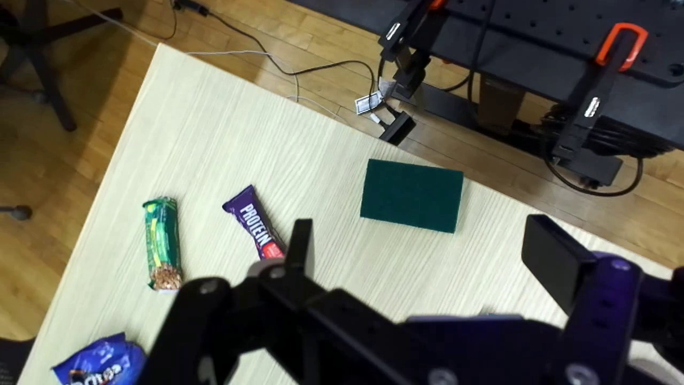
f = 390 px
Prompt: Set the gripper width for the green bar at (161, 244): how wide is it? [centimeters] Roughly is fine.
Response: Somewhere near 5 centimeters.

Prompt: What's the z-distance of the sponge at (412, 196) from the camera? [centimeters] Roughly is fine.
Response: Maybe 44 centimeters.

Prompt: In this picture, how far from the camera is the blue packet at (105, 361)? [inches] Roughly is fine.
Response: 21 inches.

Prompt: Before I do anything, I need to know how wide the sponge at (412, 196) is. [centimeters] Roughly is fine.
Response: Looks like 7 centimeters.

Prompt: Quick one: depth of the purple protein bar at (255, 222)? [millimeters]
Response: I'd estimate 489 millimeters.

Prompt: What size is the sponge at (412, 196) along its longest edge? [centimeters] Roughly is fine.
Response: 11 centimeters.

